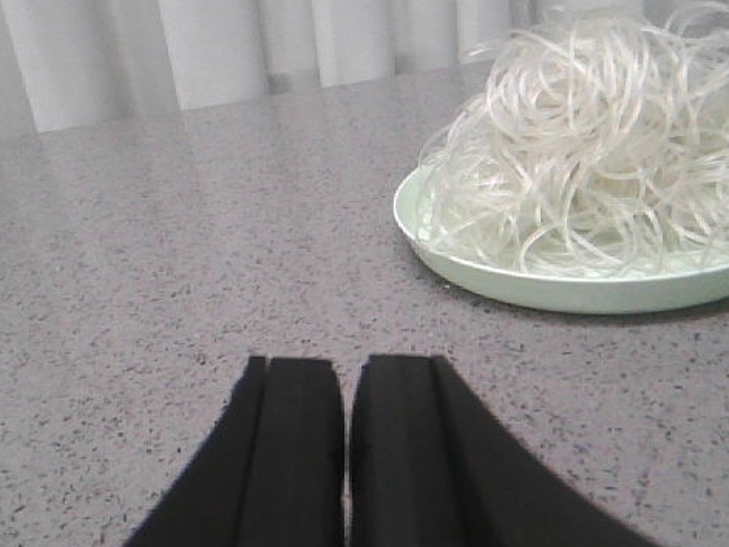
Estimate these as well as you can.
### Nearer to camera: the plate near (596, 292), or point (366, 447)?
Should be point (366, 447).

### Point (490, 295): more than 5.6 inches from the lens or not?
Yes

### How far is point (382, 235) from me, looking through this camera? No need to be exact.
The depth is 15 inches.

